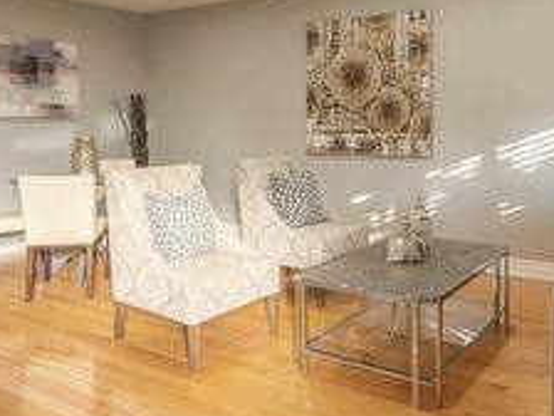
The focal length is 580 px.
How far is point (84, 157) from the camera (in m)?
4.902
